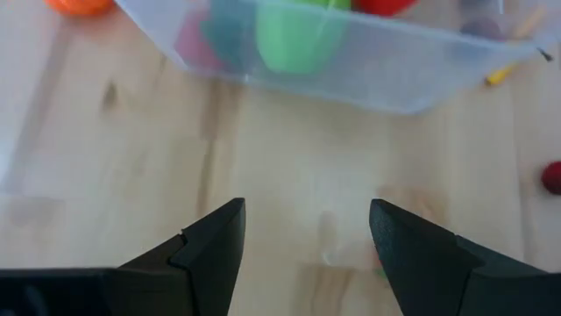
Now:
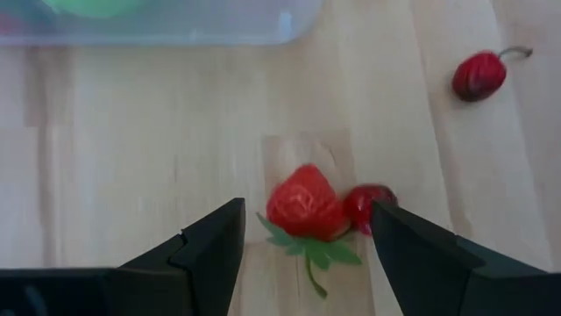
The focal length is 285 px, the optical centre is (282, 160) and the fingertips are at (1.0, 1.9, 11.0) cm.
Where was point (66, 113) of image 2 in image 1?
[229, 134]
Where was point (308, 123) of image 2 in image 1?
[415, 183]
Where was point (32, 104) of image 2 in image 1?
[207, 122]
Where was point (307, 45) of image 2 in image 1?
[424, 119]
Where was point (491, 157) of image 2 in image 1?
out of view
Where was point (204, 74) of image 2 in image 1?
[340, 125]
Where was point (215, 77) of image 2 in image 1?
[347, 130]
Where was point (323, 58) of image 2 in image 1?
[435, 133]
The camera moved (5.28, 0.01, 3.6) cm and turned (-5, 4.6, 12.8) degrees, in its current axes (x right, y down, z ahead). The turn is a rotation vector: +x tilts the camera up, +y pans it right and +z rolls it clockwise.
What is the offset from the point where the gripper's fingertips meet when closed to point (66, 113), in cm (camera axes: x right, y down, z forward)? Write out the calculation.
In image 1: (229, 134)
Lens distortion: small
With the camera's turn undone = (229, 134) rotated by (5, -4.6, -12.8) degrees = (197, 124)
Parallax in x = 197 - 66 = 131 px
Pixels from centre = 197 - 282 = -85 px
Depth = (focal length * move right - pixels from centre * move ahead) / parallax = (285 * 5.28 - (-85) * 3.6) / 131 = (1504.8 - (-306)) / 131 = 1810.8 / 131 = 13.8 cm
Right of the camera: about -10.7 cm
Down from the camera: about -2.3 cm
From the fingertips = (right, down, depth) - fingertips = (-10.7, -2.3, 13.8) - (1.0, 1.9, 11.0) = (-11.7, -4.2, 2.8) cm
Would the fingertips close on that exact spot? no
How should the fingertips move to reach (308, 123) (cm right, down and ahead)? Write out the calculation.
In image 1: (415, 183)
Lens distortion: small
With the camera's turn undone = (415, 183) rotated by (5, -4.6, -12.8) degrees = (387, 131)
Parallax in x = 387 - 308 = 79 px
Pixels from centre = 387 - 282 = 105 px
Depth = (focal length * move right - pixels from centre * move ahead) / parallax = (285 * 5.28 - 105 * 3.6) / 79 = (1504.8 - 378) / 79 = 1126.8 / 79 = 14.3 cm
Right of the camera = (x - centre x) * depth / focal length = (308 - 282) * 14.3 / 285 = 1.3 cm
Down from the camera = (y - centre y) * depth / focal length = (123 - 160) * 14.3 / 285 = -1.9 cm
From the fingertips = (right, down, depth) - fingertips = (1.3, -1.9, 14.3) - (1.0, 1.9, 11.0) = (0.3, -3.8, 3.3) cm
Would the fingertips close on that exact spot? no
